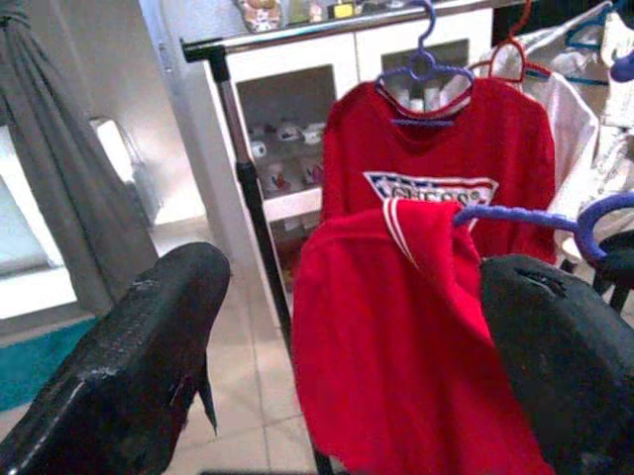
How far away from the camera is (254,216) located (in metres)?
0.617

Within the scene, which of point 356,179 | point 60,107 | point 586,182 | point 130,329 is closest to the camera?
point 130,329

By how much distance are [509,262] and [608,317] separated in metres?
0.026

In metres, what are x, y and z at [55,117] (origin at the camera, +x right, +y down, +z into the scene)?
(-0.701, -0.318, 1.048)

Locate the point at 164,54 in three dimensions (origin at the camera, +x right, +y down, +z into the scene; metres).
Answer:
(-0.479, -0.555, 1.212)

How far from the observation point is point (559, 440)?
7.2cm

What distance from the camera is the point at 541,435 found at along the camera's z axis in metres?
0.079

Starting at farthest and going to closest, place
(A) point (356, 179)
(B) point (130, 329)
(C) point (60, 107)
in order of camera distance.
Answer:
1. (C) point (60, 107)
2. (A) point (356, 179)
3. (B) point (130, 329)

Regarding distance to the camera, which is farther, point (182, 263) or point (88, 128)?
point (88, 128)

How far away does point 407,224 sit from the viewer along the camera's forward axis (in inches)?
10.47

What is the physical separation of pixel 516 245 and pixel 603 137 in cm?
20.8

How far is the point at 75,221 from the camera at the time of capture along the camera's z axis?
1.196 m

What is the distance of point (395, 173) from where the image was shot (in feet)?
2.152

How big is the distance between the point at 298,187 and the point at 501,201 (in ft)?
2.137

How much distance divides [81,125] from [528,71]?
106.7cm

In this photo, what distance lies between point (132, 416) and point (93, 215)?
1.306 m

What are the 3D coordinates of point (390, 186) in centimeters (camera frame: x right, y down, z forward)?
(11.1, -8.6, 67.1)

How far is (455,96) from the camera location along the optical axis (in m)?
0.614

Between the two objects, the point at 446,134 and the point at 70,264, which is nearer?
the point at 446,134

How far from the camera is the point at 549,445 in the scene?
7.6 centimetres

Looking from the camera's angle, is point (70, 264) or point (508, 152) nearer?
point (508, 152)

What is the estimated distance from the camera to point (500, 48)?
63.6 cm

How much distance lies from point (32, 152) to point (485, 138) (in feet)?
3.747
